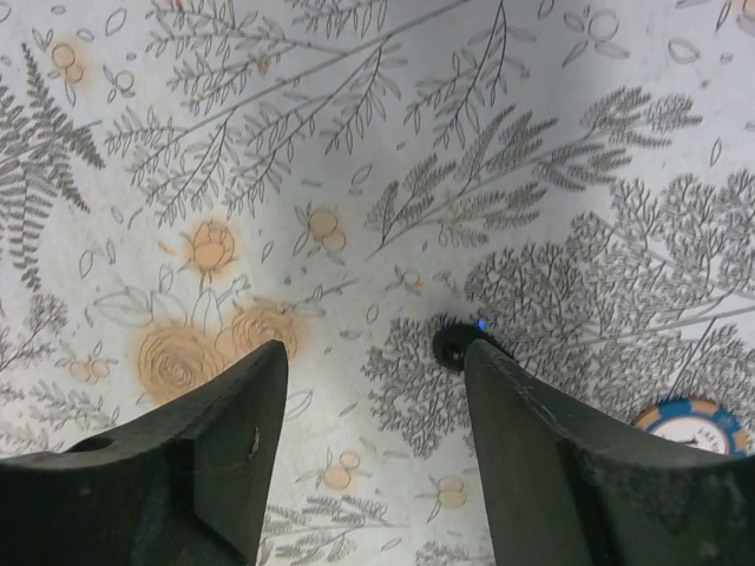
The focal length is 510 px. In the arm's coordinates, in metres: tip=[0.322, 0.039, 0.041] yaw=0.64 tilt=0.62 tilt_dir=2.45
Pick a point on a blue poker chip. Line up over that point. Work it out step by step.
Blue poker chip: at (690, 421)
Going straight down, the gripper lands at: (394, 309)
Offset right in the image ~ 0.105 m
Offset up in the image ~ -0.035 m
Image right, in the arm's axes = (cos(yaw), sin(yaw)) = (cos(0.64), sin(0.64)) = (0.802, 0.597)
Image up, in the arm's axes = (-sin(yaw), cos(yaw)) = (-0.597, 0.802)
Move = offset right * image right + offset up * image up = 0.105 * (0.802, 0.597) + (-0.035) * (-0.597, 0.802) = (0.105, 0.035) m
New position = tip + move = (0.322, 0.039) + (0.105, 0.035) = (0.427, 0.074) m
Distance to move = sqrt(0.105**2 + 0.035**2) = 0.111 m
Already lined up (within 0.02 m)? 0.111 >= 0.02, so no
